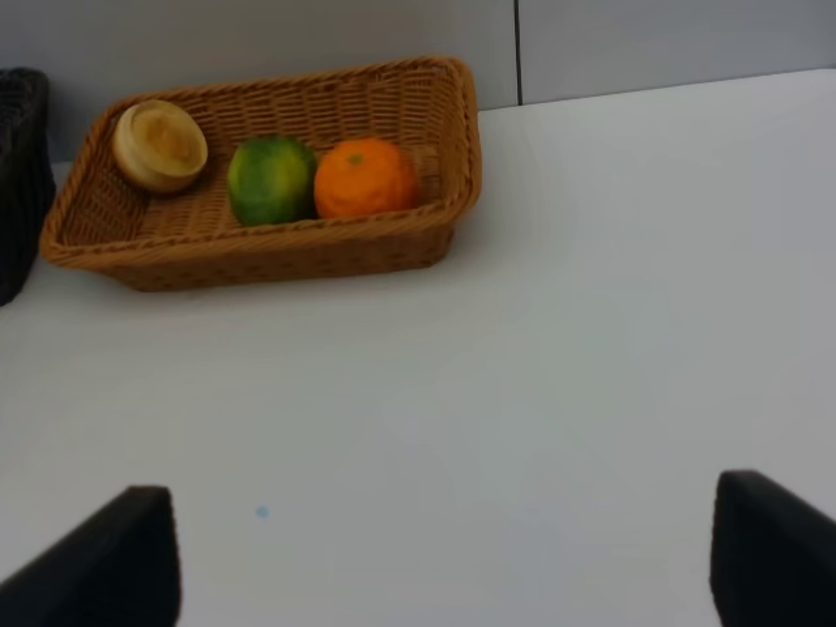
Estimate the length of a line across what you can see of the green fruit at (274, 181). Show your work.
Actual size ≈ 6.0 cm
Edge pixels: (227, 181), (314, 181)
Apparent size = 314 − 227 = 87 px
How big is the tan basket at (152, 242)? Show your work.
Actual size ≈ 30.1 cm
Edge pixels: (53, 208), (479, 155)
Apparent size = √((479 − 53)² + (208 − 155)²) = 429 px
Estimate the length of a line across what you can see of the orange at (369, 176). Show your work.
Actual size ≈ 7.0 cm
Edge pixels: (315, 182), (416, 172)
Apparent size = √((416 − 315)² + (182 − 172)²) = 101 px
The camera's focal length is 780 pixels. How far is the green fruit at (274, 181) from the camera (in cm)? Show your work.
Distance from the camera = focal length × actual size / apparent size = 780 × 6.0 / 87 = 53.8 cm
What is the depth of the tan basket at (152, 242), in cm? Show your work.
Distance from the camera = focal length × actual size / apparent size = 780 × 30.1 / 429 = 54.7 cm
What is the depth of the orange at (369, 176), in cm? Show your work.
Distance from the camera = focal length × actual size / apparent size = 780 × 7.0 / 101 = 54.1 cm
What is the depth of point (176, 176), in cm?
61.2
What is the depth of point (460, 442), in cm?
45.4
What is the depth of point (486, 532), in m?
0.414
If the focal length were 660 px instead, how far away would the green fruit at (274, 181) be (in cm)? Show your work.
Distance from the camera = focal length × actual size / apparent size = 660 × 6.0 / 87 = 45.5 cm
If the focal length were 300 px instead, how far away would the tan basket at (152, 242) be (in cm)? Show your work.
Distance from the camera = focal length × actual size / apparent size = 300 × 30.1 / 429 = 21.0 cm
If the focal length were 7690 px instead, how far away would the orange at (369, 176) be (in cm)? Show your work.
Distance from the camera = focal length × actual size / apparent size = 7690 × 7.0 / 101 = 533.0 cm
